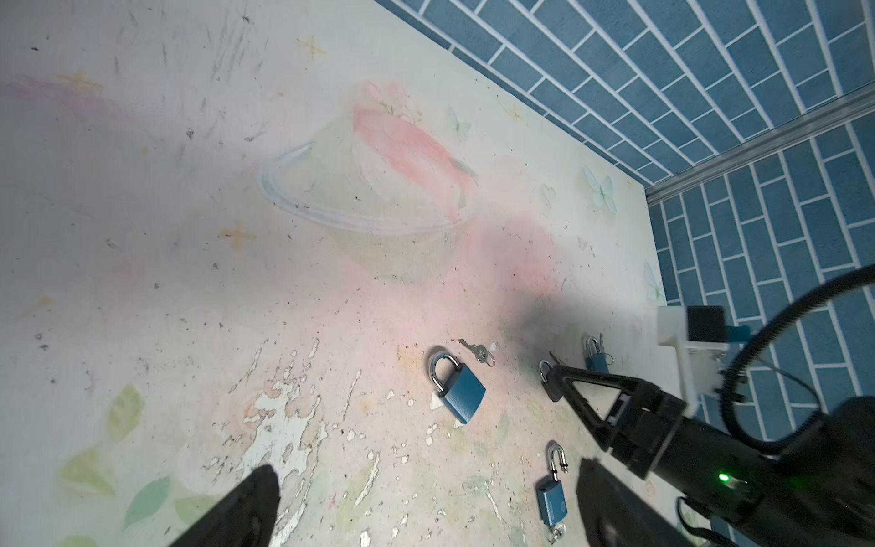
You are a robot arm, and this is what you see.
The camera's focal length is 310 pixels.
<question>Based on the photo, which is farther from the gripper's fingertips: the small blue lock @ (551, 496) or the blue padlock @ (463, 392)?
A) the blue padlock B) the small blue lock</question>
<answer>B) the small blue lock</answer>
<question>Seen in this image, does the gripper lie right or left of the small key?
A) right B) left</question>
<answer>B) left</answer>
